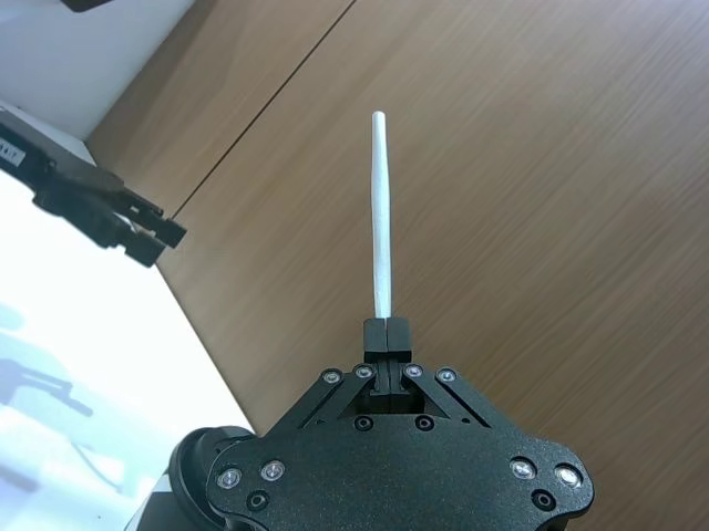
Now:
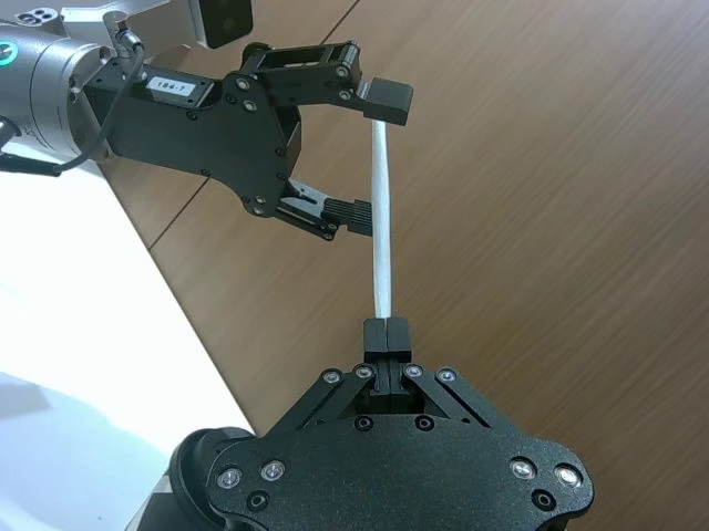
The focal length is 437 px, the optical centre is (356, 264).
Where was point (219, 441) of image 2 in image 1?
[219, 441]
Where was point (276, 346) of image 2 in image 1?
[276, 344]
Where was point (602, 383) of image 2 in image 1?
[601, 381]
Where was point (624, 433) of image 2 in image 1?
[623, 431]
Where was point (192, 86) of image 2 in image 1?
moved
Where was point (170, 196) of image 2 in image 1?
[169, 194]
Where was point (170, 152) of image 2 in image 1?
moved
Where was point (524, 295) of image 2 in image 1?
[524, 294]
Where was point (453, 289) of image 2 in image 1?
[453, 287]
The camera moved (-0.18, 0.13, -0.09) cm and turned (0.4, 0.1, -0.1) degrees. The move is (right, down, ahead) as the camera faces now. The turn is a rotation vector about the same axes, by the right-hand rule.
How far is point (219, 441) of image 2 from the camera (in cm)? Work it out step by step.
Match in image 1: (219, 441)
Lens distortion: small
With the camera's turn undone = (219, 441) rotated by (-0.4, -0.1, 0.1) degrees = (217, 444)
Disparity in y = 444 - 441 = 3 px, too small to triangulate
Depth: about 31.9 cm
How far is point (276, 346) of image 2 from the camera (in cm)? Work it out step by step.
Match in image 1: (276, 344)
Lens distortion: small
With the camera's turn undone = (276, 344) rotated by (-0.4, -0.1, 0.1) degrees = (275, 347)
Disparity in x = 275 - 276 = -1 px, too small to triangulate
Depth: about 57.3 cm
